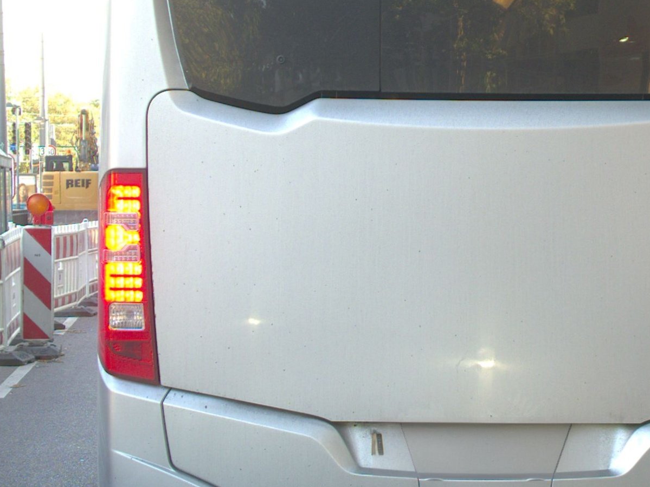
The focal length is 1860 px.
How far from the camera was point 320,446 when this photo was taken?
5839 mm

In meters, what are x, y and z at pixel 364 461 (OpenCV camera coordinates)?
(0.12, 0.68, 5.86)

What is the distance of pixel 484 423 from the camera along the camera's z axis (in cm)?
585

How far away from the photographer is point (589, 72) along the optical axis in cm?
580

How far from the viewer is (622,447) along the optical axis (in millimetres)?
5889

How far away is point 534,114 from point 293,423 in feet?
4.04

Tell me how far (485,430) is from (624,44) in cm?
128

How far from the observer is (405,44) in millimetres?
5840

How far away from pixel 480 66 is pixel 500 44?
9 centimetres

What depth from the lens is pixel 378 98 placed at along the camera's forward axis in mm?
5875

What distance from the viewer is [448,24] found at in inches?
231

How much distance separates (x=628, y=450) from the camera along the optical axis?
590 cm

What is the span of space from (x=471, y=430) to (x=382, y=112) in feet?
3.42

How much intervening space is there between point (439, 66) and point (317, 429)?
120cm

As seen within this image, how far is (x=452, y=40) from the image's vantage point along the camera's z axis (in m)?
5.83

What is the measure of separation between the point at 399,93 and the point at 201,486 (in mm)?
1376

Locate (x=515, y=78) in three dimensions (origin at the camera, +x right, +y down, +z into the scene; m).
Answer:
(0.60, -0.52, 5.84)

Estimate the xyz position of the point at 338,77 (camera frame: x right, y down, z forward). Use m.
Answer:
(0.04, -0.52, 5.84)
